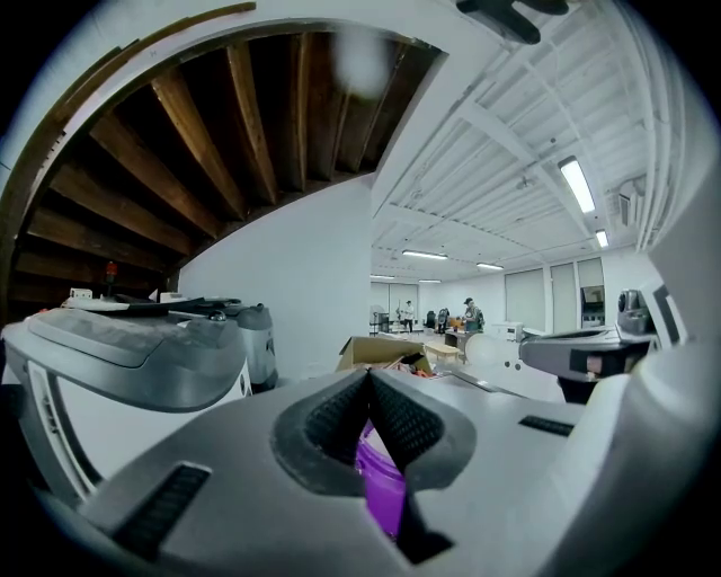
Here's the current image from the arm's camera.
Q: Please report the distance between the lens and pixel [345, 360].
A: Around 0.943 m.
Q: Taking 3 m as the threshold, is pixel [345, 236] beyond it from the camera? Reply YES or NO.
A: NO.
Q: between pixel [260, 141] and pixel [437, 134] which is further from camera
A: Pixel [437, 134].
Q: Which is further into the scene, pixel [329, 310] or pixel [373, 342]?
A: Pixel [329, 310].
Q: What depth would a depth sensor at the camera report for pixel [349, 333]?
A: Around 1.533 m.
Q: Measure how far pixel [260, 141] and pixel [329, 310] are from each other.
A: Around 1.311 m.
